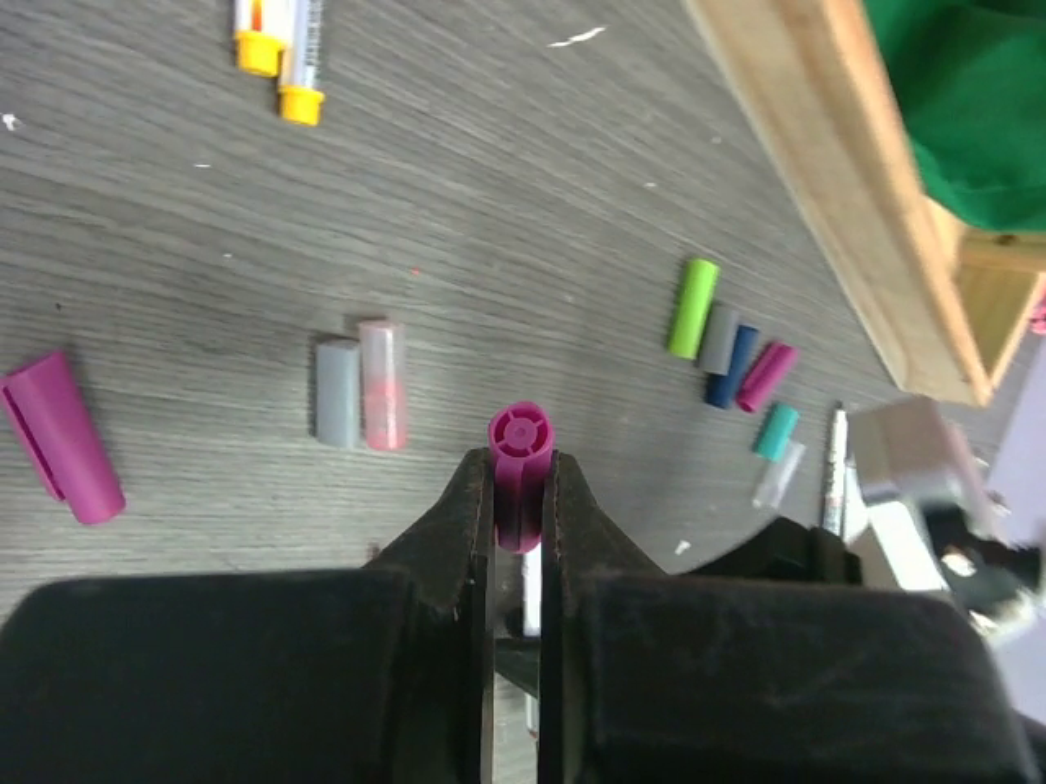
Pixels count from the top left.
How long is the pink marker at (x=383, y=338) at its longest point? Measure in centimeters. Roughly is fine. It's 4 centimeters long.
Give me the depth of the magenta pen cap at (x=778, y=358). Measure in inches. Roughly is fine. Roughly 13 inches from the viewpoint.
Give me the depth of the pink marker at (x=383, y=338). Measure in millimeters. Maybe 184 millimeters.
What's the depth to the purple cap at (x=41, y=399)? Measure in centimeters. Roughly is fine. Approximately 14 centimeters.
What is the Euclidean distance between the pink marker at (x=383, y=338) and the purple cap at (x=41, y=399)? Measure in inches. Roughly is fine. Looks like 3 inches.
